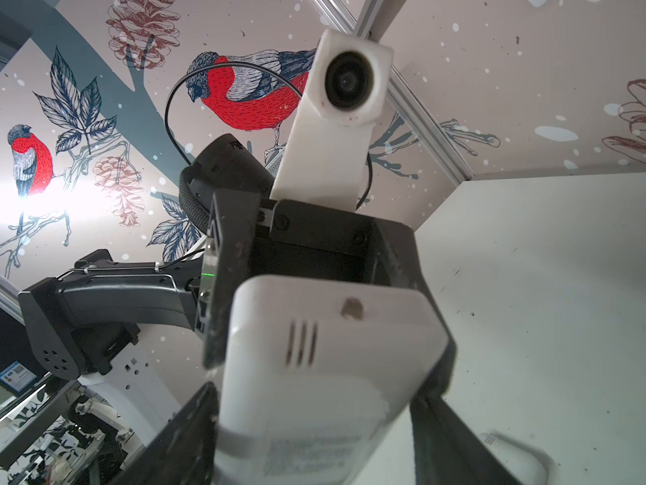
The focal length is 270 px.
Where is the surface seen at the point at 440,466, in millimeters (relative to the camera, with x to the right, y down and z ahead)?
(32, 56, 75)

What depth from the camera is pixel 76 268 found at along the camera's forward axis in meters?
0.311

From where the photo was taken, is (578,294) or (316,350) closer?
(316,350)

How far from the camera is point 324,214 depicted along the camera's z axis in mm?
136

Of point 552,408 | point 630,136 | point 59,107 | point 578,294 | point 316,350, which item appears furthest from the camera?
point 59,107

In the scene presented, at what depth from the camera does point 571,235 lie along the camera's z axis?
0.357m

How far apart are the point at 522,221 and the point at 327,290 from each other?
0.495 meters

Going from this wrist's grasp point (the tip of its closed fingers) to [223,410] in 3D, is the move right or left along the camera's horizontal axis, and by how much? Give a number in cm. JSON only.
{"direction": "left", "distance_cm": 2.1}

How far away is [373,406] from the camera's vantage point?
0.069m

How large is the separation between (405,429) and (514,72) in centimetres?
51.9

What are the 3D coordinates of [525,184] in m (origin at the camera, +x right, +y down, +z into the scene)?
(0.366, -0.098, 0.500)

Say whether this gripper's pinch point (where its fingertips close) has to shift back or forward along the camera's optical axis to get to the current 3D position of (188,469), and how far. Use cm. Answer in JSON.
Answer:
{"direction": "back", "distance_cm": 2.3}

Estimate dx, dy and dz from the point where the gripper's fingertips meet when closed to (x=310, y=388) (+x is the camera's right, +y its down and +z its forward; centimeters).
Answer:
(0.0, -1.9, -3.4)

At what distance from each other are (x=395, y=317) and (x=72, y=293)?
34.7 centimetres

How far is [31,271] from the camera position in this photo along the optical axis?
0.688 metres

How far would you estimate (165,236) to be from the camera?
0.705 metres

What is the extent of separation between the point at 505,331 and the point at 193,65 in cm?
79.3

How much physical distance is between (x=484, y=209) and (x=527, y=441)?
39.1cm

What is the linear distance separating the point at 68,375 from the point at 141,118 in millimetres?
572

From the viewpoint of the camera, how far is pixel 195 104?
2.159ft

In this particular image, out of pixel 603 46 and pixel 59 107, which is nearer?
pixel 603 46

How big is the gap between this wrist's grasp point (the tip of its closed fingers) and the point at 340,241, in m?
0.067

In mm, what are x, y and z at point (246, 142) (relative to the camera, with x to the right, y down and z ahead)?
(-196, -239, 684)

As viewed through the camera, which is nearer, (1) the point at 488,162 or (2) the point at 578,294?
(2) the point at 578,294

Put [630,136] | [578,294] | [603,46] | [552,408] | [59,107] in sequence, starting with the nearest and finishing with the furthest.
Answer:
[552,408] → [578,294] → [603,46] → [630,136] → [59,107]

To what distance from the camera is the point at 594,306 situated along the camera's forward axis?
0.282 m

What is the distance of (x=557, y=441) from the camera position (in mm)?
233
